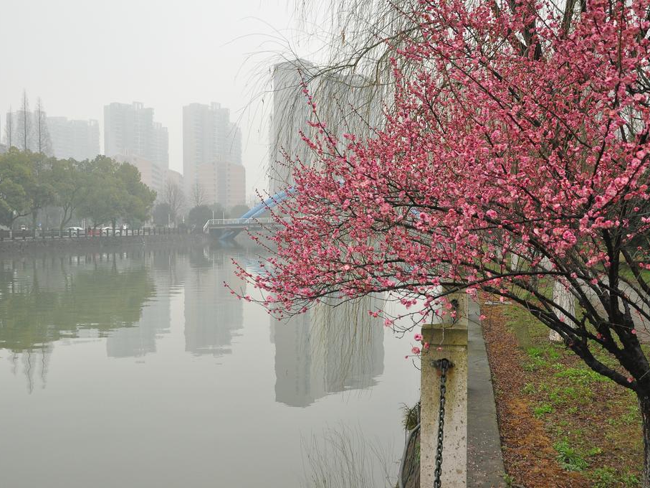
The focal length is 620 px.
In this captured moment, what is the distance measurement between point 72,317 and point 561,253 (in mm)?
16230

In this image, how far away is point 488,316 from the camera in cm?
1125

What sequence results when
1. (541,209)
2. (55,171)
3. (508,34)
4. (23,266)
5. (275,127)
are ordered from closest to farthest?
(541,209) → (508,34) → (275,127) → (23,266) → (55,171)

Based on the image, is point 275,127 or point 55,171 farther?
point 55,171

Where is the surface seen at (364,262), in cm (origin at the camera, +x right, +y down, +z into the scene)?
(23, 11, 359)

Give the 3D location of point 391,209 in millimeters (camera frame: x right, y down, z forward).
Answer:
(361, -184, 3334)

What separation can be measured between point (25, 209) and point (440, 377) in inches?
1736

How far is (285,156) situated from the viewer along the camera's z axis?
4627 mm

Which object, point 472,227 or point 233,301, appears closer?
point 472,227

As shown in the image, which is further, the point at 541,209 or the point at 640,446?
the point at 640,446

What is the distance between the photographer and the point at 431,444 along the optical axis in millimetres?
3536

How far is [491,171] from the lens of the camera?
105 inches

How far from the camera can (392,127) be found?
13.6 feet

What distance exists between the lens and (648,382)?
3.39 meters

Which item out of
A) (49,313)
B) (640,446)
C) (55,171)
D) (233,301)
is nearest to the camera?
(640,446)

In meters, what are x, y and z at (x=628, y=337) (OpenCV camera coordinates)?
(1.69, 0.52, 3.43)

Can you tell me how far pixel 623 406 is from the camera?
5572 millimetres

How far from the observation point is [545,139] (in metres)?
3.11

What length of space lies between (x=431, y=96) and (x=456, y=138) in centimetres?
28

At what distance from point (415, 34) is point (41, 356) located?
10171 mm

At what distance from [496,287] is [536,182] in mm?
578

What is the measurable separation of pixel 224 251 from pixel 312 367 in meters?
45.1

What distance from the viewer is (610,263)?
3.01 metres
